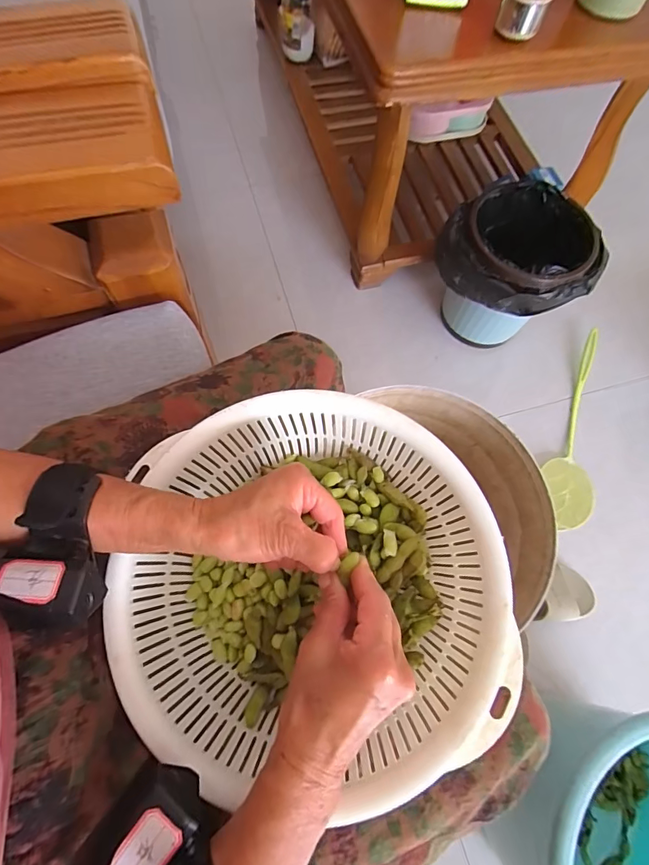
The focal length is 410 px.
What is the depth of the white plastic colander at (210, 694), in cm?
31.4
